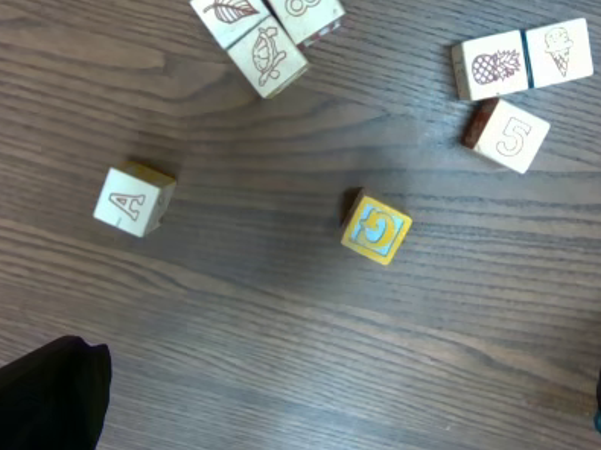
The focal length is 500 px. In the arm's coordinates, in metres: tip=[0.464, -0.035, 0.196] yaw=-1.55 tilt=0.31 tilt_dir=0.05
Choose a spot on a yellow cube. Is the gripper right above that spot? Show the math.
Yellow cube: pixel (379, 224)
Going straight down, the gripper lands at: (336, 199)
Error right in the image: about 0.023 m
Error up in the image: about -0.008 m
Image right, in the arm's axes = (cos(yaw), sin(yaw)) = (cos(-1.55), sin(-1.55)) = (0.021, -1.000)
Image up, in the arm's axes = (-sin(yaw), cos(yaw)) = (1.000, 0.021)
Move = error right * image right + error up * image up = 0.023 * (0.021, -1.000) + (-0.008) * (1.000, 0.021) = (-0.008, -0.023) m
Goal = tip + move = (0.464, -0.035) + (-0.008, -0.023) = (0.456, -0.058) m
Distance to move = sqrt((-0.008)^2 + (-0.023)^2) = 0.024 m
Lined up (within 0.02 m)? 0.024 >= 0.02, so no
